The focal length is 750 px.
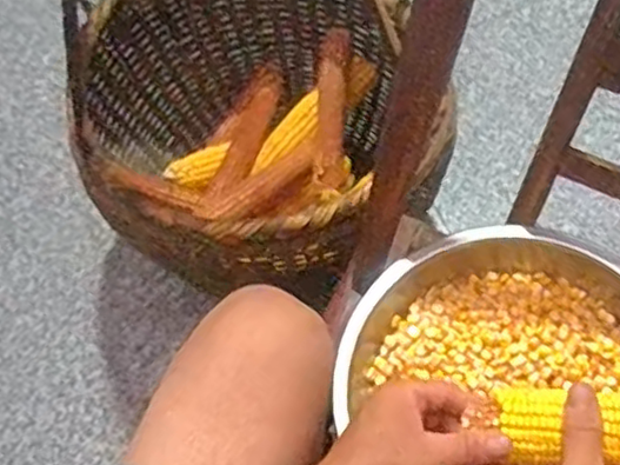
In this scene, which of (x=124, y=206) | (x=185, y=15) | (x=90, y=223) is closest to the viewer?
(x=124, y=206)

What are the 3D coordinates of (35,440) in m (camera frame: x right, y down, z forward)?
(-0.331, 0.261, 0.971)

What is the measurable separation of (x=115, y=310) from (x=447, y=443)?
667 millimetres

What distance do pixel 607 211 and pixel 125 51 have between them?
64.8 centimetres

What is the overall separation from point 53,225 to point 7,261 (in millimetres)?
76

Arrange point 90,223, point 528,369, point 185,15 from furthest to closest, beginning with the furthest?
point 90,223 > point 185,15 > point 528,369

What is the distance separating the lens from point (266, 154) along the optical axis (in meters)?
0.974

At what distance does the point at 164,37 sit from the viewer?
0.952m

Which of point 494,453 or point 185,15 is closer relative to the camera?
point 494,453

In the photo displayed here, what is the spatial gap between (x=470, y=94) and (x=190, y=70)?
0.398 m

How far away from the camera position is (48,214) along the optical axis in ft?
3.713

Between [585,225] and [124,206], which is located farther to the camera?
[585,225]

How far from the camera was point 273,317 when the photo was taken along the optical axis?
1.709 ft

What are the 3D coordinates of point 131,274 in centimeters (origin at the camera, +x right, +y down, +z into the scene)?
(-23.3, 6.1, 106.1)

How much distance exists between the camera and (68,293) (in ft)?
3.498

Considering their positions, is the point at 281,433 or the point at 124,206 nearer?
the point at 281,433

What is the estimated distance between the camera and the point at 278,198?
912 millimetres

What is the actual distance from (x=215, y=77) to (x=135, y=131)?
124 mm

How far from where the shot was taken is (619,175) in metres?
0.546

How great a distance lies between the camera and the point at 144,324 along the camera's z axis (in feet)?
3.336

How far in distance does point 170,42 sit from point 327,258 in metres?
0.381

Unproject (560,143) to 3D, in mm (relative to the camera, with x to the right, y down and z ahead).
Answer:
(188, -66, 548)

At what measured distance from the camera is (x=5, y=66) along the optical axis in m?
1.283
